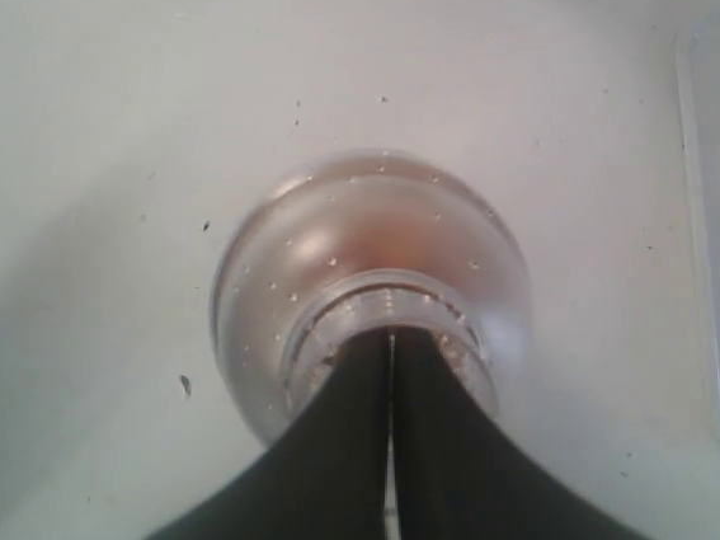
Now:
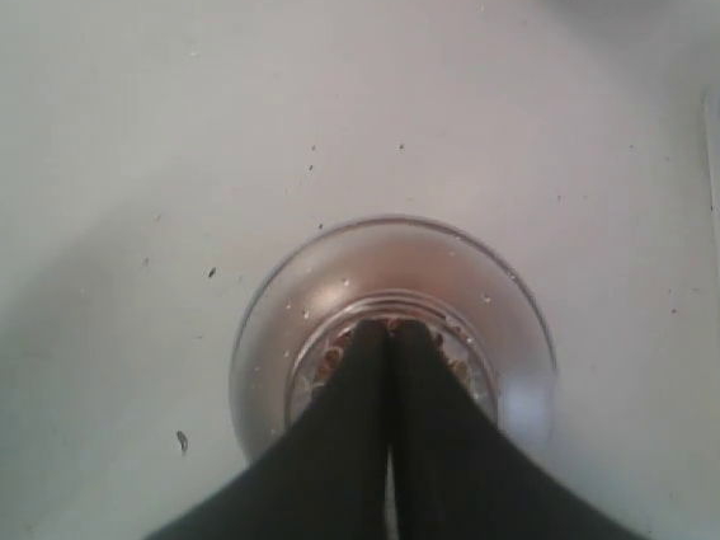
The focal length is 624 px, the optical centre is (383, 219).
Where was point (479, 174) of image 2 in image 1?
[458, 124]
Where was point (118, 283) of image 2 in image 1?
[117, 240]
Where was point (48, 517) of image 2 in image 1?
[60, 460]
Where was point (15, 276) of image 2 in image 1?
[19, 236]
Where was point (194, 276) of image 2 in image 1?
[189, 230]
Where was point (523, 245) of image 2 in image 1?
[503, 191]
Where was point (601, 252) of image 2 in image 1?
[577, 194]
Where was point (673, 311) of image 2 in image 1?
[648, 248]
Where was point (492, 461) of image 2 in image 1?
on the gripper
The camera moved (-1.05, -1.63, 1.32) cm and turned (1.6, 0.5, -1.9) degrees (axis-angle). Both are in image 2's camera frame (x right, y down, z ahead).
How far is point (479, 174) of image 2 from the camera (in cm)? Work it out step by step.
In image 1: (458, 124)
Lens distortion: small
Without the rotation = (458, 124) rotated by (-1.6, -0.5, 1.9) degrees = (455, 144)
Parallax in y = 144 − 174 = -30 px
Pixels from centre = 144 − 219 = -75 px
Depth = (focal length × move down − pixels from centre × move ahead) / parallax = (624 × (-1.63) − (-75) × 1.32) / (-30) = (-1017.12 − (-99)) / (-30) = -918.12 / (-30) = 30.6 cm
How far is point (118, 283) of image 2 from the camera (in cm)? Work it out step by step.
In image 1: (117, 240)
Lens distortion: small
Without the rotation = (117, 240) rotated by (-1.6, -0.5, 1.9) degrees = (109, 249)
Parallax in y = 249 − 283 = -34 px
Pixels from centre = 249 − 219 = 30 px
Depth = (focal length × move down − pixels from centre × move ahead) / parallax = (624 × (-1.63) − 30 × 1.32) / (-34) = (-1017.12 − 39.6) / (-34) = -1056.72 / (-34) = 31.1 cm
